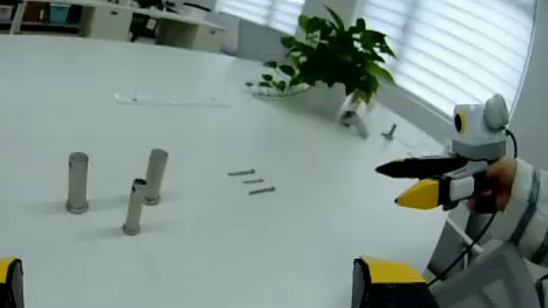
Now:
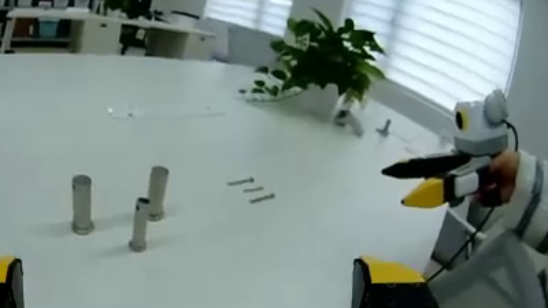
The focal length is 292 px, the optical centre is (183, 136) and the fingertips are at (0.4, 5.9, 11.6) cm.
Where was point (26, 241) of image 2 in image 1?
[20, 221]
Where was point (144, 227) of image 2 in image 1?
[139, 210]
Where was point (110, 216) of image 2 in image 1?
[105, 198]
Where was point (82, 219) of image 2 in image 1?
[77, 199]
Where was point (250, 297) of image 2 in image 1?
[244, 286]
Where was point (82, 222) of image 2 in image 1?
[77, 201]
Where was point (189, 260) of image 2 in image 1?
[184, 246]
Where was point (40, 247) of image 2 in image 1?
[34, 225]
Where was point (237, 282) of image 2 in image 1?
[232, 270]
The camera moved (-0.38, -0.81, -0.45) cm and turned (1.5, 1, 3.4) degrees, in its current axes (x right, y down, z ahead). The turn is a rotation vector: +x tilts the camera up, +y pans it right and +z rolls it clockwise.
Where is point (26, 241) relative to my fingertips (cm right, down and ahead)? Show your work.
Same point in image 1: (20, 221)
Lens distortion: too large to triangulate
Depth ≈ 25.5 cm
Right of the camera ≈ -16.2 cm
Down from the camera ≈ 10.8 cm
Offset = (right, down, depth) - fingertips = (-16.2, 10.8, 25.5) - (0.4, 5.9, 11.6) = (-16.6, 4.9, 13.9) cm
Between the fingers? no
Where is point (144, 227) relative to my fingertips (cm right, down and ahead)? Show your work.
Same point in image 1: (139, 210)
Lens distortion: small
Without the rotation = (139, 210) rotated by (-1.5, -1, -3.4) degrees = (138, 221)
Shift in x = 138 - 144 = -6 px, too small to triangulate
Depth ≈ 27.5 cm
Right of the camera ≈ -3.8 cm
Down from the camera ≈ 8.9 cm
Offset = (right, down, depth) - fingertips = (-3.8, 8.9, 27.5) - (0.4, 5.9, 11.6) = (-4.2, 3.0, 15.9) cm
Between the fingers? no
